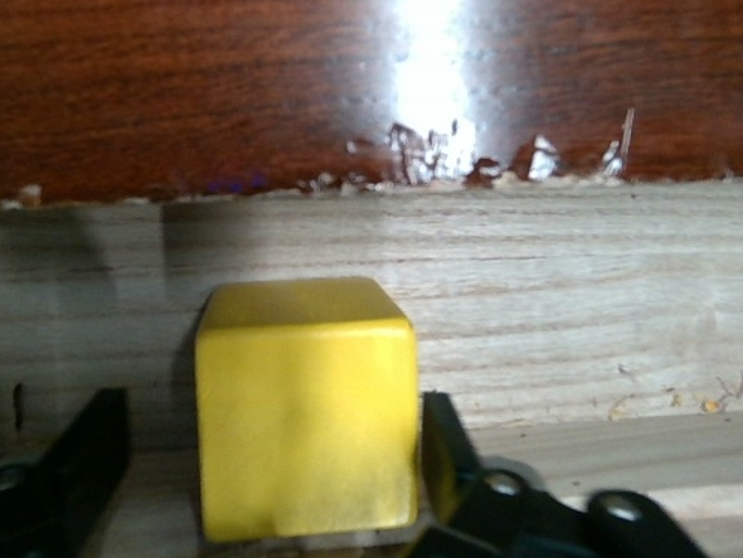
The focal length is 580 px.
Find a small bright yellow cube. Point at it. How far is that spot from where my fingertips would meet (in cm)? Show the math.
Where the fingertips would meet: at (279, 413), depth ≈ 16.4 cm
Small bright yellow cube: at (305, 364), depth ≈ 12.9 cm
Forward = object depth - fingertip depth = 12.9 - 16.4 = -3.5 cm
Right of the fingertips ≈ 0.8 cm
Down from the fingertips ≈ -2.4 cm
Total distance = √(forward² + right² + down²) = √((-3.5)² + 0.8² + (-2.4)²) = 4.3 cm
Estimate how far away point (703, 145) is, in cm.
9.1
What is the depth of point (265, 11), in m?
0.083
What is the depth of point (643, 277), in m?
0.183
